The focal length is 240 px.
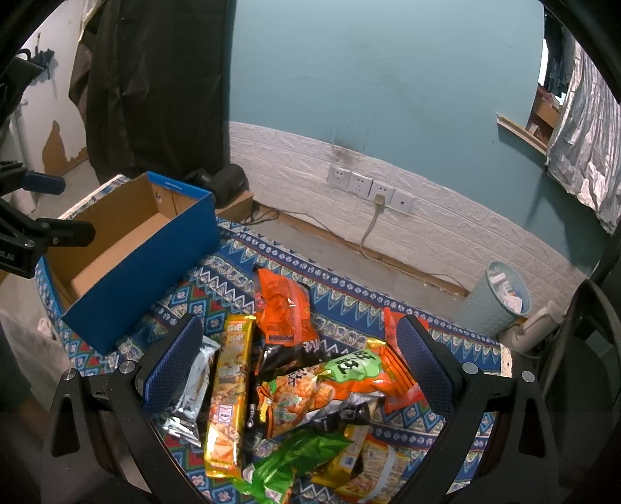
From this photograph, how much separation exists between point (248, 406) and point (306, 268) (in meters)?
0.243

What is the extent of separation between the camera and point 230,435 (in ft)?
0.634

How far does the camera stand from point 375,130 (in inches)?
27.53

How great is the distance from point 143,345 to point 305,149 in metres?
0.831

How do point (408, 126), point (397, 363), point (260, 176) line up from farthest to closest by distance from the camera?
point (260, 176)
point (408, 126)
point (397, 363)

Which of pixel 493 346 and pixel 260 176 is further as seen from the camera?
pixel 260 176

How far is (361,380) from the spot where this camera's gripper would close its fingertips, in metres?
0.126

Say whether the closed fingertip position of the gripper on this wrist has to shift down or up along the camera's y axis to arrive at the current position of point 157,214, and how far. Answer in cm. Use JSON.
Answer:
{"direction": "up", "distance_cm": 12.5}

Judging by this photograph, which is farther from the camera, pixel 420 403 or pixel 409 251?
pixel 409 251

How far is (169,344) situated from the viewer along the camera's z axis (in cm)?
7.8

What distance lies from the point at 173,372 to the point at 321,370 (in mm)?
162

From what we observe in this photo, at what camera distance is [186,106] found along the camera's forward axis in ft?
2.267

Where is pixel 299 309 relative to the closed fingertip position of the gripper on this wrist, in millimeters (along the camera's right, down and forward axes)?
(-2, 35, 158)

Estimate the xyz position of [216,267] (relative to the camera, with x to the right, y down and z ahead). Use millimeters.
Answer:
(-140, 28, 383)

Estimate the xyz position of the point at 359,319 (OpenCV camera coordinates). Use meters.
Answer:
(0.095, 0.110, 0.364)

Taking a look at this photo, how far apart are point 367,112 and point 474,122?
359 mm

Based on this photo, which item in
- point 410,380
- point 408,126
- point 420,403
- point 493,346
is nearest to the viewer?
point 410,380

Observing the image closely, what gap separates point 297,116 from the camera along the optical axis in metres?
0.791

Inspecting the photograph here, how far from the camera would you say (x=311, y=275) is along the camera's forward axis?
15.94 inches

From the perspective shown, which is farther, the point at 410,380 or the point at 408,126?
the point at 408,126

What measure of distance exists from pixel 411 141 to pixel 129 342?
2.863ft

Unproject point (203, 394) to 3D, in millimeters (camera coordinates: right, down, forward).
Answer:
(-115, 171, 232)

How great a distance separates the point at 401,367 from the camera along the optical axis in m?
0.202

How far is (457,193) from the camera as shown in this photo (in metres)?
0.677

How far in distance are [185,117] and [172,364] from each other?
36.46 inches

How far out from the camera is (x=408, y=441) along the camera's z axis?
23.1cm

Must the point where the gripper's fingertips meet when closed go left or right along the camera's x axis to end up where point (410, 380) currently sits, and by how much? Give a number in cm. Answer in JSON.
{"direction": "right", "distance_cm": 10.2}
